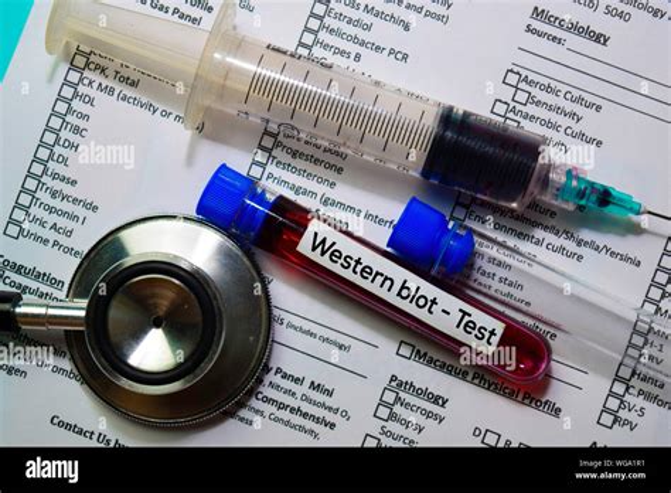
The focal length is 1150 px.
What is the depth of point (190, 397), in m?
0.251
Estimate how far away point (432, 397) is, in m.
0.256
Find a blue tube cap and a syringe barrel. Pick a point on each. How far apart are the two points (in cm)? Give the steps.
Blue tube cap: at (431, 240), depth ≈ 24.5 cm
Syringe barrel: at (367, 119), depth ≈ 25.1 cm
Difference across the image ≈ 2.9 cm
Depth difference = 25.1 - 24.5 = 0.6 cm
Distance = √(difference across the image² + depth difference²) = √(2.9² + 0.6²) = 3.0 cm
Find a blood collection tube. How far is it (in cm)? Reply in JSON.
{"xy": [375, 272], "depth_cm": 24.7}
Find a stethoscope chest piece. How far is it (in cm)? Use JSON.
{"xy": [170, 320], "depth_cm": 25.0}
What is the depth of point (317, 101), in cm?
25.1
